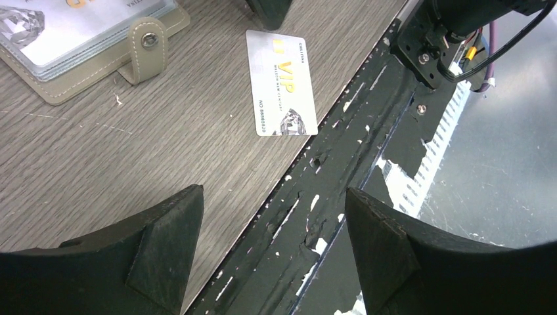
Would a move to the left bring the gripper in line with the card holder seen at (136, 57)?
Yes.
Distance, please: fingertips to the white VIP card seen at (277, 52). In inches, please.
5.2 inches.
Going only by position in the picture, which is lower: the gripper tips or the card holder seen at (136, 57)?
The gripper tips.
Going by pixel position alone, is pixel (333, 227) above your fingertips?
No.
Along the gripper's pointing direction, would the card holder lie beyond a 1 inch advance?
Yes.
